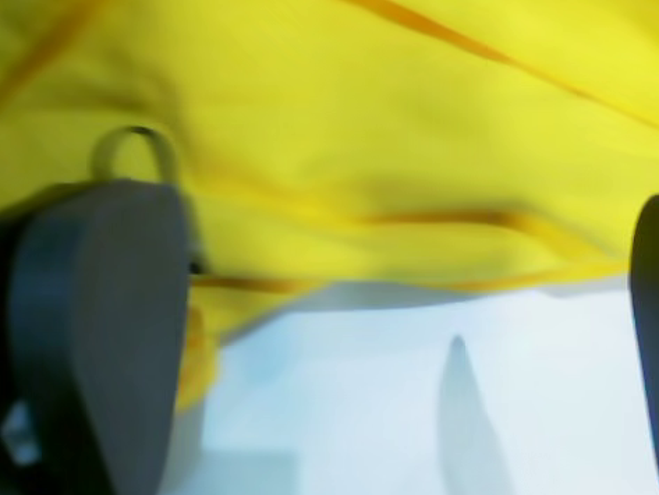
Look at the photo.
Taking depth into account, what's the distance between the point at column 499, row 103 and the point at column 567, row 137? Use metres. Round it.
About 0.02 m
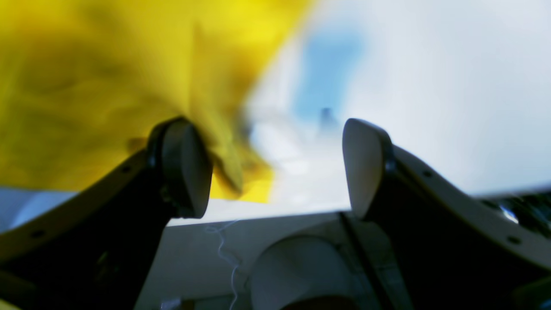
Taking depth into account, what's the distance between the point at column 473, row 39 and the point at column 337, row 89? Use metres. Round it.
About 0.08 m
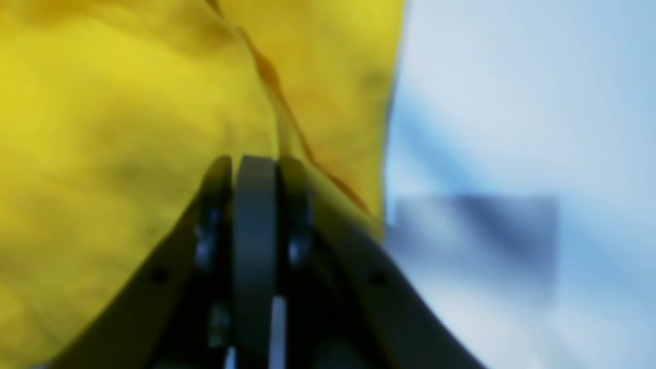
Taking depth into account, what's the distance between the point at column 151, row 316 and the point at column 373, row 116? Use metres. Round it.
About 0.09 m
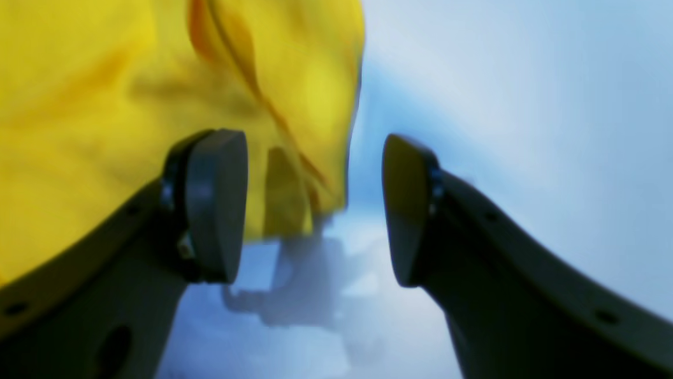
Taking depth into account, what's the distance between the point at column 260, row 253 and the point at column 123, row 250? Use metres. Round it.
About 0.12 m
